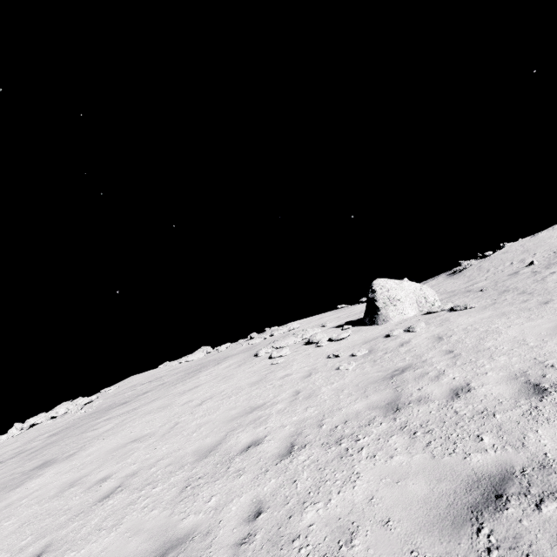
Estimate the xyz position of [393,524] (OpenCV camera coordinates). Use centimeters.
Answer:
(121, 257, 291)

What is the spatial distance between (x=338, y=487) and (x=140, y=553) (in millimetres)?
2945

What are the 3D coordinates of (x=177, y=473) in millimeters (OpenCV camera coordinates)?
(-2089, 4061, 5789)

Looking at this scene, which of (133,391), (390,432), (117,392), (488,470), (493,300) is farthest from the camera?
(117,392)

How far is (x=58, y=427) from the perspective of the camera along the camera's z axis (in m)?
15.0

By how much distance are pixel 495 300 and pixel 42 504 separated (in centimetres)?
1521

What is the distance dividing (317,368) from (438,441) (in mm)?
5930

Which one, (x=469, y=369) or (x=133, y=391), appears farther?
(x=133, y=391)

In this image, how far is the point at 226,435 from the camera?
6824 mm

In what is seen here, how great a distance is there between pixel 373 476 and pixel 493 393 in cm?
253

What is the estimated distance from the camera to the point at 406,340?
9383 millimetres

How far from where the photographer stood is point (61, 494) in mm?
6852

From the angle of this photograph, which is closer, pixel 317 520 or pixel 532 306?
pixel 317 520

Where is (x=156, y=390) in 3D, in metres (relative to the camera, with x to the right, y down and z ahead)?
(-7.03, 6.43, 16.00)

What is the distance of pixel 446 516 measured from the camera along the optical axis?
9.15 ft

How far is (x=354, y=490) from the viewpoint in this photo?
3.58 meters

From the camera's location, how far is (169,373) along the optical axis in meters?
19.8

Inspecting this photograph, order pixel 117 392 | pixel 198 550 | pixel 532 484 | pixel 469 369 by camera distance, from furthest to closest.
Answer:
pixel 117 392
pixel 469 369
pixel 198 550
pixel 532 484

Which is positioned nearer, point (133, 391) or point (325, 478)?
point (325, 478)

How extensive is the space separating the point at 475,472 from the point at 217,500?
3.73 metres

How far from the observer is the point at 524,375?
188 inches

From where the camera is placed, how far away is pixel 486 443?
356cm

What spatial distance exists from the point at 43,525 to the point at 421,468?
7.45m
